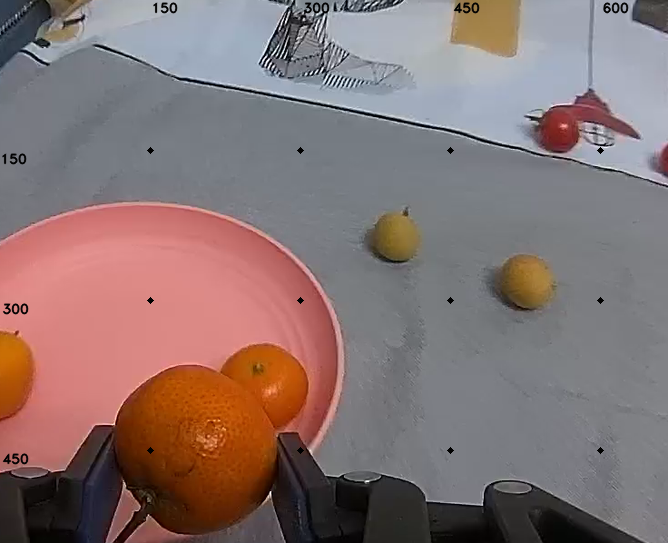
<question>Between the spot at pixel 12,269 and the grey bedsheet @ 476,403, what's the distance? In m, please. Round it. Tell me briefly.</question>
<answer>It's about 0.25 m.</answer>
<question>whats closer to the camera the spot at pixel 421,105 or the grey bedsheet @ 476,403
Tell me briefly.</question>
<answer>That would be the grey bedsheet @ 476,403.</answer>
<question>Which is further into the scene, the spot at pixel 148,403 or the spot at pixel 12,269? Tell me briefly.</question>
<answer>The spot at pixel 12,269 sits farther back.</answer>
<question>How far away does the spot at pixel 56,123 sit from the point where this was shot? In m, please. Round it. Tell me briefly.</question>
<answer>Close to 0.44 m.</answer>
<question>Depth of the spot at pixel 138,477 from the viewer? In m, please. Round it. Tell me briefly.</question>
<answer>Looks like 0.12 m.</answer>
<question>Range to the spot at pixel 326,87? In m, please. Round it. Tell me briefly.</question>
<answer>0.52 m.</answer>
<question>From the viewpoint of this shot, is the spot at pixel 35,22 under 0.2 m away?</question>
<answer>no</answer>
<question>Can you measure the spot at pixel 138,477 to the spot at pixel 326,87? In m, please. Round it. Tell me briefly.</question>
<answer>~0.44 m</answer>
